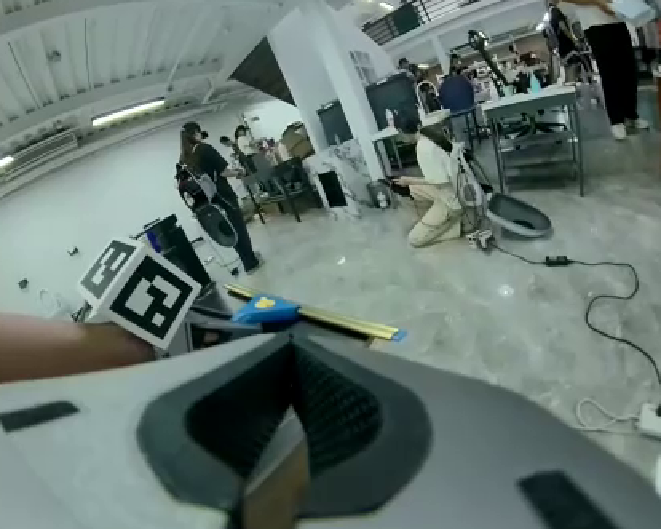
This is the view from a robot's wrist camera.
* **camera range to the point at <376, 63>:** 3.742 m
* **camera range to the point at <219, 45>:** 2.323 m
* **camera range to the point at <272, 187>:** 3.693 m
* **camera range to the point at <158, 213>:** 3.768 m
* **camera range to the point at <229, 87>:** 3.599 m
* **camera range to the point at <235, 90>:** 3.740 m
